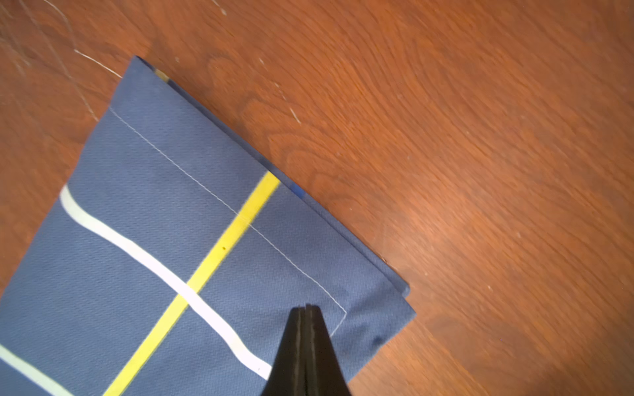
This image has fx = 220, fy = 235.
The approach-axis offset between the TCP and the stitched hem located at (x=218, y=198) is 2.5 in.
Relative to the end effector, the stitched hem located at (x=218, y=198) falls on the left.
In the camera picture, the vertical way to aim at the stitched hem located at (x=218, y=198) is up.
